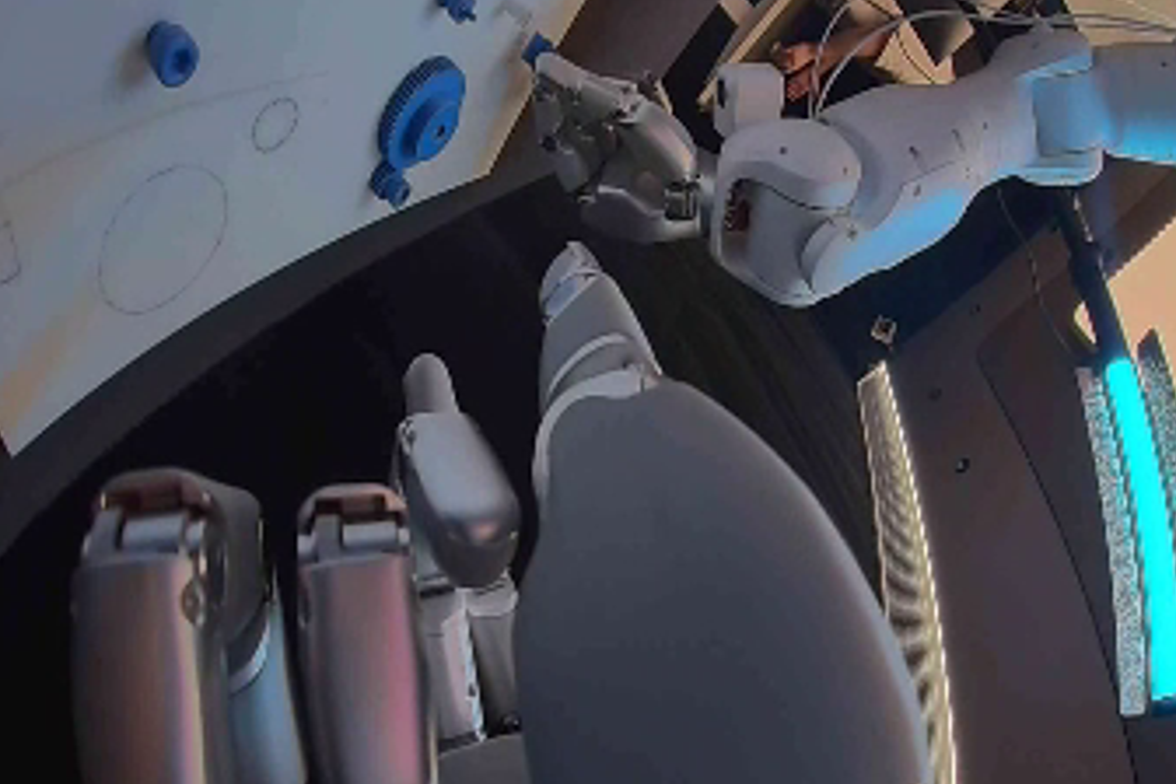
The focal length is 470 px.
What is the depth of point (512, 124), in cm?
37.2
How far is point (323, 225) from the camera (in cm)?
25.2
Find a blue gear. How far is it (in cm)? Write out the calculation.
Pixel: (421, 113)
Edge pixels: (382, 194), (449, 60)
Span in the image = √((449 - 382)² + (194 - 60)²) = 150 px
Physical span ≈ 7.6 cm
Depth = focal length × physical span / span in the image = 470 × 7.6 / 150 = 23.8 cm
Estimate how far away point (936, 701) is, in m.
1.16
